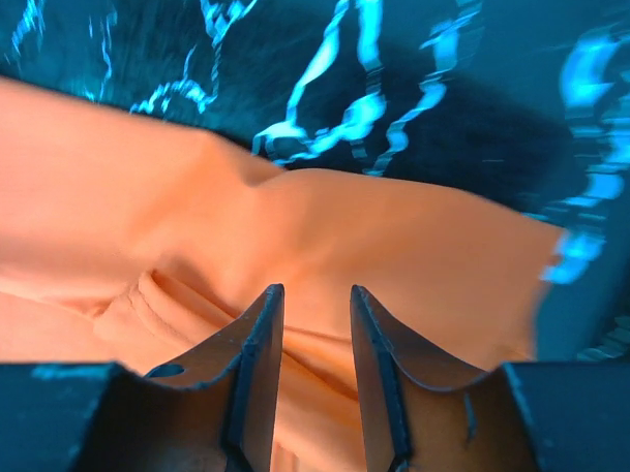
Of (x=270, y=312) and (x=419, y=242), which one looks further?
(x=419, y=242)

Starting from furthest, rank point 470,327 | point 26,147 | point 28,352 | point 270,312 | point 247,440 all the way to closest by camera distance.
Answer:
point 28,352, point 26,147, point 470,327, point 270,312, point 247,440

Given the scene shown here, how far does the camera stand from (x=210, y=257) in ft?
0.59

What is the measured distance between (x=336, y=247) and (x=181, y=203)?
0.07 metres

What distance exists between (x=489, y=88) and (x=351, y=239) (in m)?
0.08

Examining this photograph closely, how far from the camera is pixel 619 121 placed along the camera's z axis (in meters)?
0.15

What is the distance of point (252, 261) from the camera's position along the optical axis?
17.6 cm

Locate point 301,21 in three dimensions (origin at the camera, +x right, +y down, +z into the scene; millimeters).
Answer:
(-5, -87, 164)

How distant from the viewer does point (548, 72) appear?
0.505ft

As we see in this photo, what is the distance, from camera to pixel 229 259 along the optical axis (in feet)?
0.58

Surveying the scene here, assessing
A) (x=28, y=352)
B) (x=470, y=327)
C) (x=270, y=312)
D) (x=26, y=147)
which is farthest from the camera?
(x=28, y=352)

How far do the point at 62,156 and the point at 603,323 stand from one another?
25.8 centimetres

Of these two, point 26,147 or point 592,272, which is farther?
point 26,147

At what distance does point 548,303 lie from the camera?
17.6cm

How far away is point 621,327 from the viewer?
0.17 metres

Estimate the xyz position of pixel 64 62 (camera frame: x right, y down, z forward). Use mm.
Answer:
(-114, -79, 185)

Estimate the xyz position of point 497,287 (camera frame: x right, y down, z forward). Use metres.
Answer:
(0.075, 0.021, 0.164)

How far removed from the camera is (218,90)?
0.579ft

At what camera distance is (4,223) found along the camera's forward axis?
0.20 meters

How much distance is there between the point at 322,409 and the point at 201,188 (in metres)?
0.11

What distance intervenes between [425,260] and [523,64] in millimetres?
85

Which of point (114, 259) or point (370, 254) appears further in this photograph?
point (114, 259)

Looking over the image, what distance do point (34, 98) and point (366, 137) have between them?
153mm
